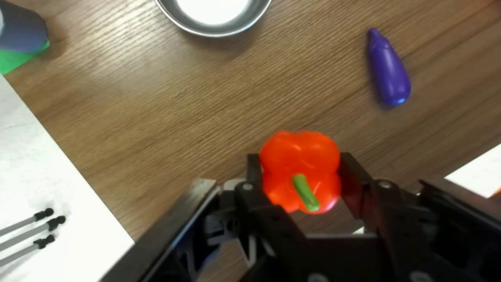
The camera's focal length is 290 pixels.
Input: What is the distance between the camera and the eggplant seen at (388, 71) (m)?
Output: 0.311 m
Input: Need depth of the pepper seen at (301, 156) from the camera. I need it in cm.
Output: 15.5 cm
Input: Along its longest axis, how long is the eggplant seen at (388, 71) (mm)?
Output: 88 mm
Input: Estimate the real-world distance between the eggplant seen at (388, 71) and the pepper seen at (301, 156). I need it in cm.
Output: 21.5 cm
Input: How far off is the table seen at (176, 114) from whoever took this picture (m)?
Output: 0.319 m
